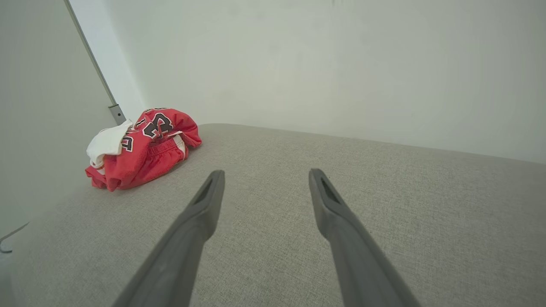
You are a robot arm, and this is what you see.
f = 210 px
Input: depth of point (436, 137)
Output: 18.0 inches.
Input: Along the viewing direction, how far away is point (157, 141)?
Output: 14.8 inches.
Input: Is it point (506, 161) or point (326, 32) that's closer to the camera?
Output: Point (506, 161).
